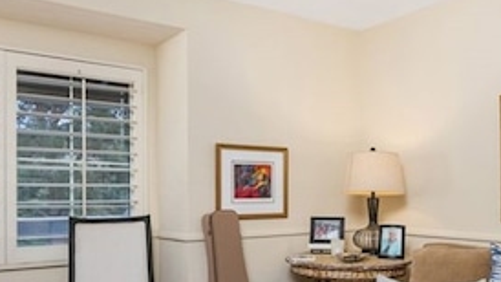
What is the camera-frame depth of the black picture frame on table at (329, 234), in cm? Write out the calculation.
Edges: (326, 216), (326, 252)
Physical span across the view ≈ 25.0 cm
Span in the image = 252 - 216 = 36 px
Focal length ≈ 560 px
Depth = focal length × physical span / span in the image = 560 × 25.0 / 36 = 388.9 cm
